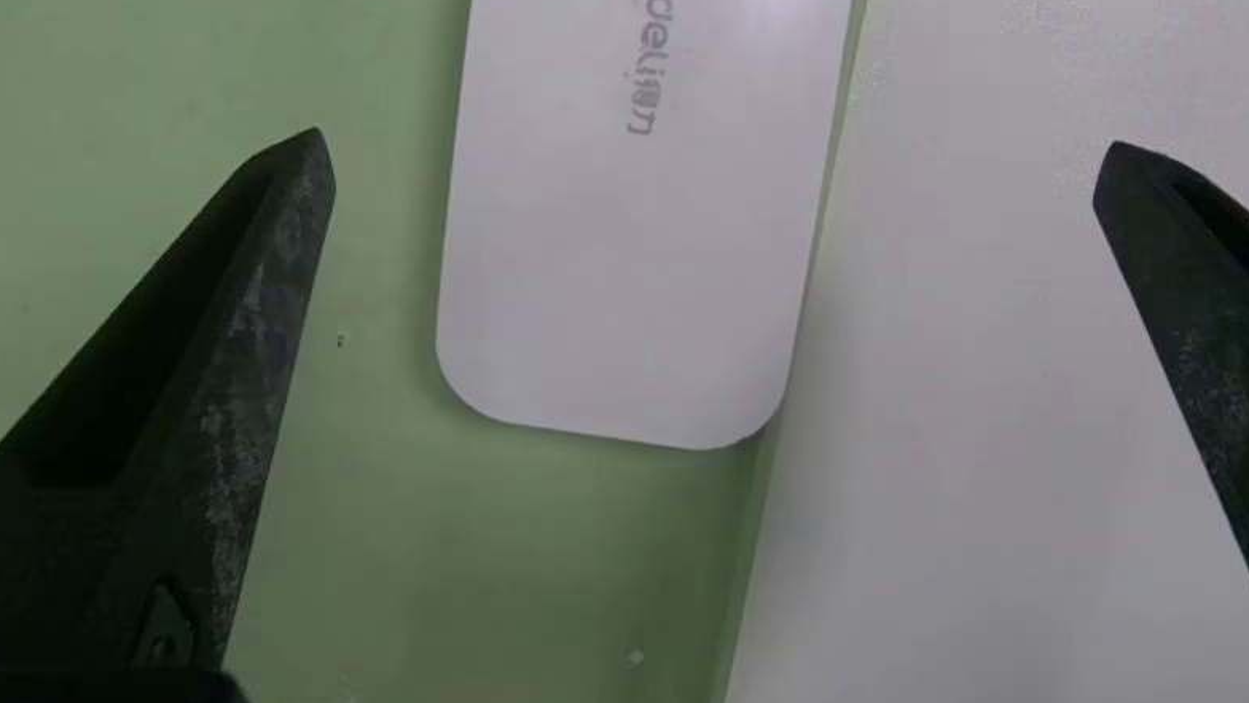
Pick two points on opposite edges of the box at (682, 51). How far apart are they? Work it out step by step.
Real size ≈ 6.0 cm
Opposite edges: (469, 20), (839, 75)
Size in the image = sqrt((839 - 469)^2 + (75 - 20)^2) = 374 px
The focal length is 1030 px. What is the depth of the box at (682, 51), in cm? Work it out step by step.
Depth = focal length * real size / size in the image = 1030 * 6.0 / 374 = 16.5 cm
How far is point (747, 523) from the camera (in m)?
0.201
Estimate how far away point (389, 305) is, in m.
0.201
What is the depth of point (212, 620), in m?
0.083
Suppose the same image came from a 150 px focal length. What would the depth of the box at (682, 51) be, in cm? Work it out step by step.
Depth = focal length * real size / size in the image = 150 * 6.0 / 374 = 2.4 cm
